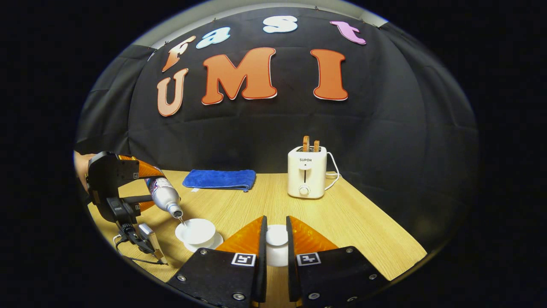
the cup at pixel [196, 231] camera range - 18.2cm
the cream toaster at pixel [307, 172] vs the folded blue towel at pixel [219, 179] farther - the folded blue towel
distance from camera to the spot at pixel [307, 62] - 44.3cm
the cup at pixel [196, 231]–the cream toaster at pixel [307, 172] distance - 33.3cm
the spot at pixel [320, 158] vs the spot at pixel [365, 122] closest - the spot at pixel [320, 158]
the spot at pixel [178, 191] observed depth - 45.9cm
